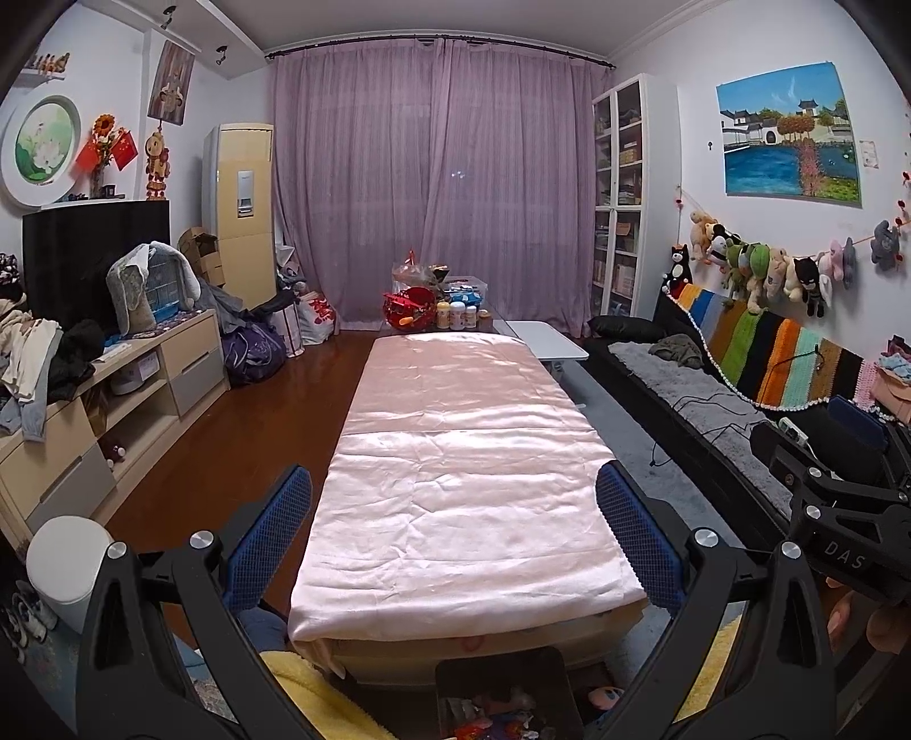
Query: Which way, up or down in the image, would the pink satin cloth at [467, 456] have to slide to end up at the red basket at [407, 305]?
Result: up
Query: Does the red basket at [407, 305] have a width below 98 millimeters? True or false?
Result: false
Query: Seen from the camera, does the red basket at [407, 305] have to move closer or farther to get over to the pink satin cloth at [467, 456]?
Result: closer
